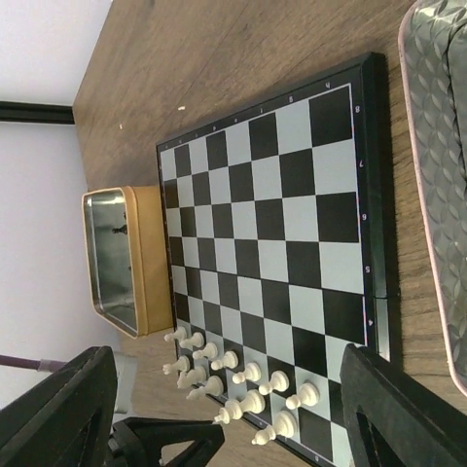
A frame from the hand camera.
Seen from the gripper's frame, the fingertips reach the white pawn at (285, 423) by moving 46mm to the right, 185mm down and 131mm forward.
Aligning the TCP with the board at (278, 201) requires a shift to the right.
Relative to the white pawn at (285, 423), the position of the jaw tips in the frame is higher.
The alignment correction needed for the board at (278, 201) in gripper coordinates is 38mm to the right and 27mm down.
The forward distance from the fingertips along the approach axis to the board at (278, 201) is 195mm.
